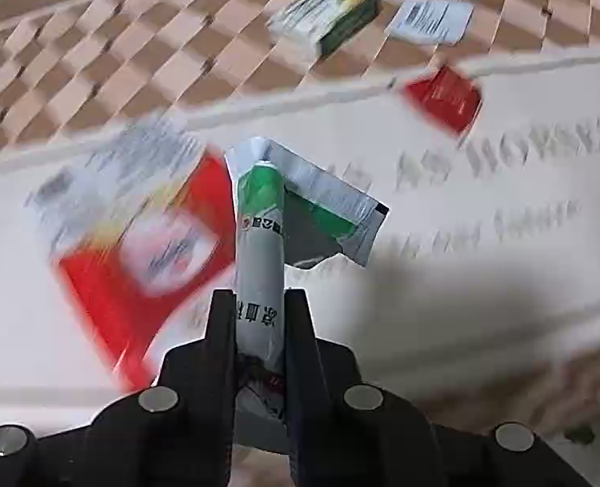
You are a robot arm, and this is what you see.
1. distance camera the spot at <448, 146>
about 0.356 metres
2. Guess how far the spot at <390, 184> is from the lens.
about 0.344 metres
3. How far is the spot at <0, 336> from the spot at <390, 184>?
about 0.304 metres
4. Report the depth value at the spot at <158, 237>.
about 0.340 metres
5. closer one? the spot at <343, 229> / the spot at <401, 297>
the spot at <343, 229>
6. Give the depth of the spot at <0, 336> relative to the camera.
about 0.309 metres
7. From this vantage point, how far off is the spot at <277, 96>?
about 0.407 metres
